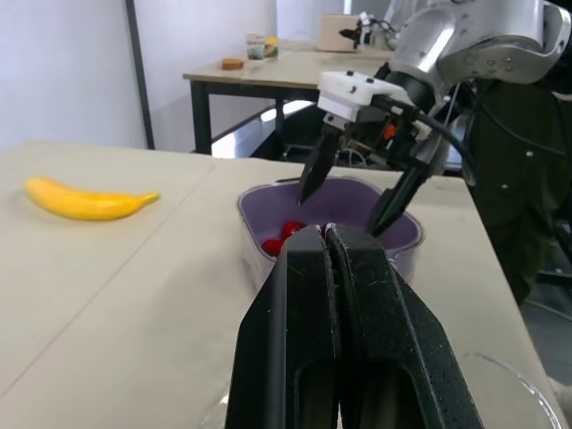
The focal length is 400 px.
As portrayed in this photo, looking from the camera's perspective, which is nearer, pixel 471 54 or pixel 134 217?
pixel 471 54

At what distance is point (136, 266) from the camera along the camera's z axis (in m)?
0.418

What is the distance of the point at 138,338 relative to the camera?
13.15 inches

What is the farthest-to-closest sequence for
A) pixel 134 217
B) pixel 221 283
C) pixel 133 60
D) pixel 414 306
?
1. pixel 133 60
2. pixel 134 217
3. pixel 221 283
4. pixel 414 306

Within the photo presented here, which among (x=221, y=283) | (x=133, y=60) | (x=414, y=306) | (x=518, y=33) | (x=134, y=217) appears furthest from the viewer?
(x=133, y=60)

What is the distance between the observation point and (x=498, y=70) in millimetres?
298

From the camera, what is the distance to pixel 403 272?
13.08 inches

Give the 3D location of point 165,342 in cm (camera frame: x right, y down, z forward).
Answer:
(-9.8, 10.5, 33.1)

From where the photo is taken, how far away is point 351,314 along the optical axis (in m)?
0.063

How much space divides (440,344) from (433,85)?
289mm

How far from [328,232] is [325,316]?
26 mm

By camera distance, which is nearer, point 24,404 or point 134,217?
point 24,404

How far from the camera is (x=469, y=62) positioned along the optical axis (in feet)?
0.980

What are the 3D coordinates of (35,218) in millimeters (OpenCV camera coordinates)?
(-313, 4, 500)

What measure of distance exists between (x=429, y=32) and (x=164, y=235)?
1.124 feet

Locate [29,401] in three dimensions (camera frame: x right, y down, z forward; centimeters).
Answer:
(-18.0, 13.1, 28.2)

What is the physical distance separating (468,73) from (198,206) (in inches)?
13.95

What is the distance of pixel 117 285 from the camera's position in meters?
0.392

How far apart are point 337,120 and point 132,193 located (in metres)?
0.372

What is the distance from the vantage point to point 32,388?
0.291 meters

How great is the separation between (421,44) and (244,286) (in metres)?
0.260

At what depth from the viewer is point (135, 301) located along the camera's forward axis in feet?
1.220

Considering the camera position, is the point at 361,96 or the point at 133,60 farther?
the point at 133,60
